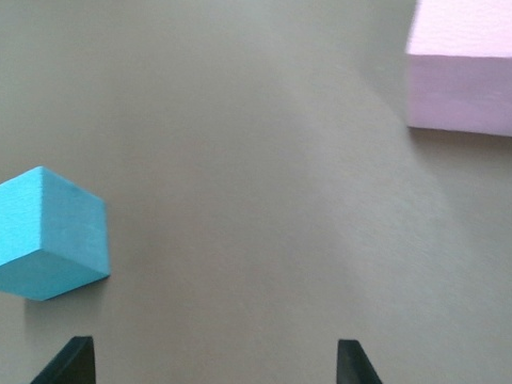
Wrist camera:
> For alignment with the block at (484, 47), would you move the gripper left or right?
Confirmed: right.
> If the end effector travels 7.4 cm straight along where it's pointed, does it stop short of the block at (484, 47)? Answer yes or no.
no
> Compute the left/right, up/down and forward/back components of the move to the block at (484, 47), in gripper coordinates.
Shift 11.9 cm right, 12.5 cm up and 3.5 cm forward.
